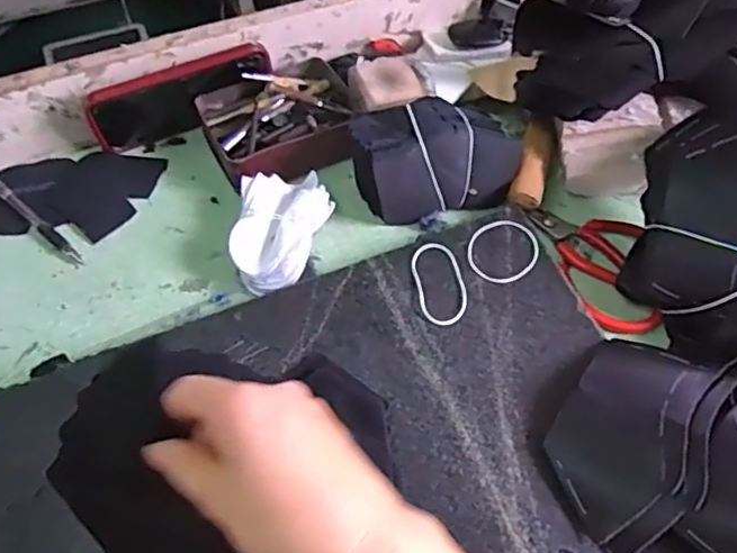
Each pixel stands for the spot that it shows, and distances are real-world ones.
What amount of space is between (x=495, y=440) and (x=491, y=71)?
1.110ft

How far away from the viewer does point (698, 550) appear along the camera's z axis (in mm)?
378

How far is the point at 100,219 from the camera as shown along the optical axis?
22.14 inches

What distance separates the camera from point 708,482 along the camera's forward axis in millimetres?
383

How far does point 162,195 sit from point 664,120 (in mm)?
436

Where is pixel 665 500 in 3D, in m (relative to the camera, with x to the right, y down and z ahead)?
(0.176, 0.133, 0.385)

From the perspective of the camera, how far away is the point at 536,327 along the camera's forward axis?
0.474 m

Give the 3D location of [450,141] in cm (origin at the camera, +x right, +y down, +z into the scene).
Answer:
(6.5, -10.7, 50.8)

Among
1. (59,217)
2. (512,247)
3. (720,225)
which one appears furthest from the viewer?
(59,217)

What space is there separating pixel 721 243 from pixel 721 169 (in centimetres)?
5.4

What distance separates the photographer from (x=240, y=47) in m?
0.560

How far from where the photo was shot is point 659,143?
0.492 metres

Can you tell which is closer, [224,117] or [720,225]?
[720,225]

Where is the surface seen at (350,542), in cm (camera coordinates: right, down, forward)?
(-0.7, 10.3, 25.3)

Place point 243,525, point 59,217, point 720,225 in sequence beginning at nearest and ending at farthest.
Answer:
point 243,525 → point 720,225 → point 59,217

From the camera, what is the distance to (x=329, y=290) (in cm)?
49.4

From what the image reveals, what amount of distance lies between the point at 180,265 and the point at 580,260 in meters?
0.330

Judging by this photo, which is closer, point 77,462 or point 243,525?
point 243,525

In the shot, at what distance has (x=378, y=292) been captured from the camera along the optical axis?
49.4 cm

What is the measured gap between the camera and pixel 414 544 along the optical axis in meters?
0.260

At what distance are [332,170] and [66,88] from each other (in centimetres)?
23.7

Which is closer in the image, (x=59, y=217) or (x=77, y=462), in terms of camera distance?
(x=77, y=462)

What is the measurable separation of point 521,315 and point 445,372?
2.92 inches
